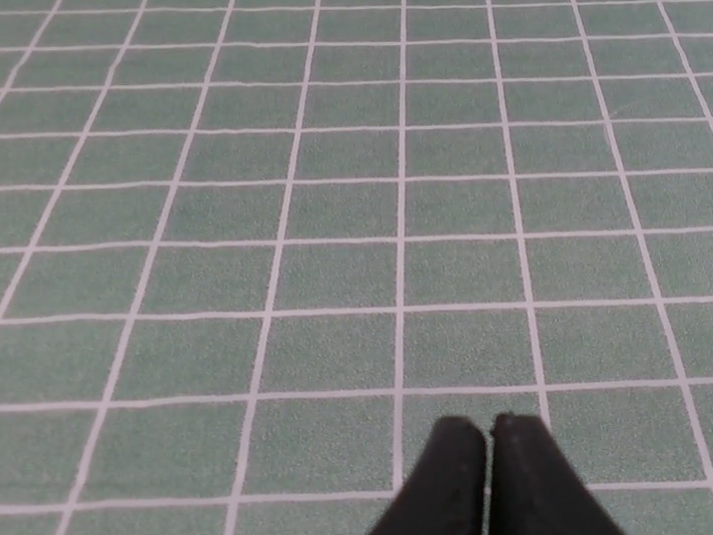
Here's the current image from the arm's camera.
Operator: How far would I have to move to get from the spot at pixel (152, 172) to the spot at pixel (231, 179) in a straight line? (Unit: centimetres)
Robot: 3.7 cm
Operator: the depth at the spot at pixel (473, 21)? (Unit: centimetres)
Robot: 50.5 cm
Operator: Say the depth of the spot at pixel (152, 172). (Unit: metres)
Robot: 0.418 m
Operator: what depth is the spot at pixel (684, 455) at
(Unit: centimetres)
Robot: 27.6 cm
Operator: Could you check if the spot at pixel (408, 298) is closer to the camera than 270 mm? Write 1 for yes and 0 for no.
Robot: 0
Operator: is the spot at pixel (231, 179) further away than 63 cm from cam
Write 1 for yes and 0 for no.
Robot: 0
